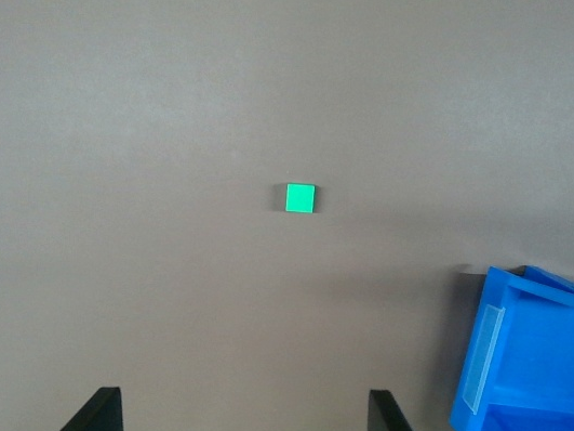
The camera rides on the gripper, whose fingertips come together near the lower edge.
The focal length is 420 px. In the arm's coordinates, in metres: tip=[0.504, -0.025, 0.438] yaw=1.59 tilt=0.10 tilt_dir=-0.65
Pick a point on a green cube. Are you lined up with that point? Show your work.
Green cube: at (298, 194)
Going straight down, the gripper lands at: (284, 250)
Gap right in the image ≈ 0.021 m
Gap up in the image ≈ 0.079 m
Image right, in the arm's axes = (cos(yaw), sin(yaw)) = (cos(1.59), sin(1.59)) = (-0.019, 1.000)
Image up, in the arm's axes = (-sin(yaw), cos(yaw)) = (-1.000, -0.019)
Move = gap right × image right + gap up × image up = 0.021 × (-0.019, 1.000) + 0.079 × (-1.000, -0.019) = (-0.079, 0.019) m
Target = tip + move = (0.504, -0.025) + (-0.079, 0.019) = (0.425, -0.006) m
Distance to move = √((-0.079)² + 0.019²) = 0.081 m
Lined up (within 0.02 m)? 0.081 ≥ 0.02, so no
